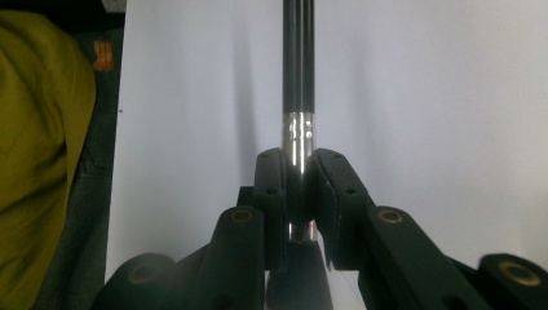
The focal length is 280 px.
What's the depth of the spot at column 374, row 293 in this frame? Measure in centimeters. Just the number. 6.4
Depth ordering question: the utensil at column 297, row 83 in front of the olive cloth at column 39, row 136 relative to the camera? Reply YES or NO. YES.
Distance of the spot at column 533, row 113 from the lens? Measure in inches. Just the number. 8.1
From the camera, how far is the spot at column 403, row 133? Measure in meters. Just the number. 0.199
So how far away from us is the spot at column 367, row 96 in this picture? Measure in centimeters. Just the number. 20.3
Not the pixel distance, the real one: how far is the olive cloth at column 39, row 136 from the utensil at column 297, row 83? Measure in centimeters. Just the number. 26.8
